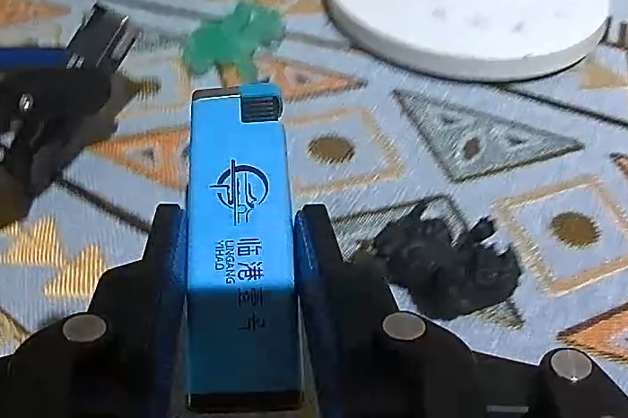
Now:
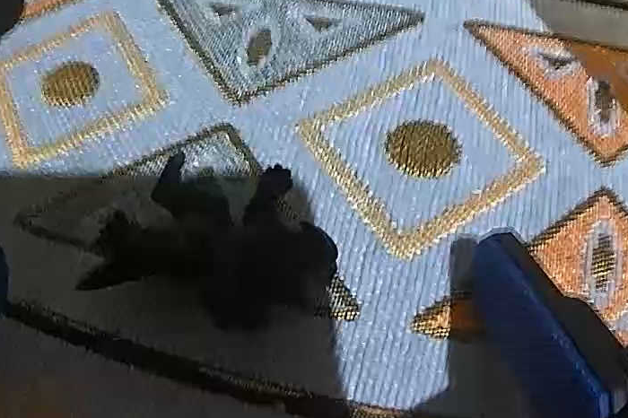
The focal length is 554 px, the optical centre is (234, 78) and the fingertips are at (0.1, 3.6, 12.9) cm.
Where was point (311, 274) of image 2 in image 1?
[497, 295]
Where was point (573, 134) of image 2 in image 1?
out of view
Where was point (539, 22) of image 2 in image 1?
out of view
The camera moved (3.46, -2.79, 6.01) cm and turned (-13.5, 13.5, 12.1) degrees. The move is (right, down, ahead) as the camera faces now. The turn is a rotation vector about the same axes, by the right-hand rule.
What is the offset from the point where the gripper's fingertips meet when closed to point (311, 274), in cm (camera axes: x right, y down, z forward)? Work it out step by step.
In image 1: (497, 295)
Lens distortion: too large to triangulate
Depth ~ 11.5 cm
Right of the camera ~ 1.7 cm
Down from the camera ~ 4.3 cm
Offset = (right, down, depth) - fingertips = (1.7, 4.3, 11.5) - (0.1, 3.6, 12.9) = (1.6, 0.7, -1.4) cm
Between the fingers? yes
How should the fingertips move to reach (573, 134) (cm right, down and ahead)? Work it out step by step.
In image 1: out of view, so can't triangulate
Depth ~ 12.4 cm
Right of the camera ~ 8.8 cm
Down from the camera ~ 1.5 cm
Offset = (right, down, depth) - fingertips = (8.8, 1.5, 12.4) - (0.1, 3.6, 12.9) = (8.7, -2.1, -0.5) cm
Between the fingers? no
